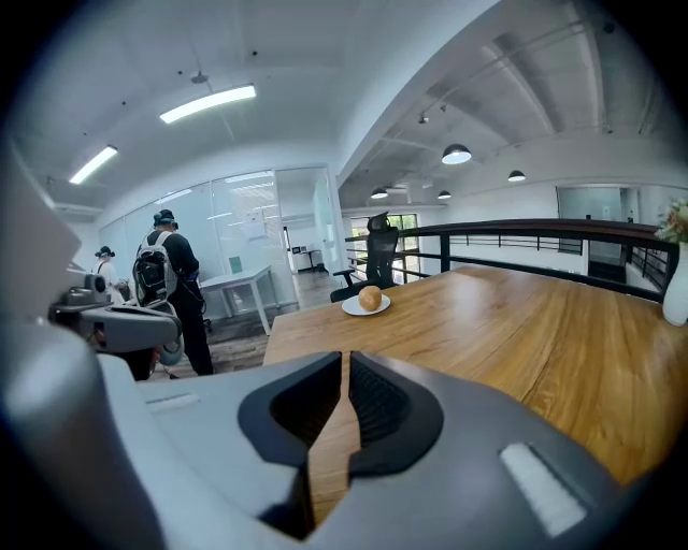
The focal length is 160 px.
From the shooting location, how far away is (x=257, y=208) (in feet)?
7.850

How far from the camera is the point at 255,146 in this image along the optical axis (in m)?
2.164

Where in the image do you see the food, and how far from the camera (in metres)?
[370,299], 0.458 metres

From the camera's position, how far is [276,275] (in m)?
2.636

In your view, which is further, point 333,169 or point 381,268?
point 333,169

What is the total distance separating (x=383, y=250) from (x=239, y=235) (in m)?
2.330

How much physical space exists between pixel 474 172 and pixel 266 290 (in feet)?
22.985

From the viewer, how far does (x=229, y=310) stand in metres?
2.466

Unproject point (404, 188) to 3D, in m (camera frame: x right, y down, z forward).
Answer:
(2.004, -2.856, 4.963)

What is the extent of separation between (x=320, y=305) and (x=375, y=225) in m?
1.586

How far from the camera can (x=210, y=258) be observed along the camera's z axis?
2.273 m

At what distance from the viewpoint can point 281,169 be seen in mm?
2388

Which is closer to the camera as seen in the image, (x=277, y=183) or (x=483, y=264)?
(x=483, y=264)

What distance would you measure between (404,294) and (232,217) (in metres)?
2.883

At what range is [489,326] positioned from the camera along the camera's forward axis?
0.932 ft

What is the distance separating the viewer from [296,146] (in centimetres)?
236.3

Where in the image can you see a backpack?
(167,278)

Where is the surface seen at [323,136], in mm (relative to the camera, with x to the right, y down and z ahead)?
(-411, -2479, 2438)
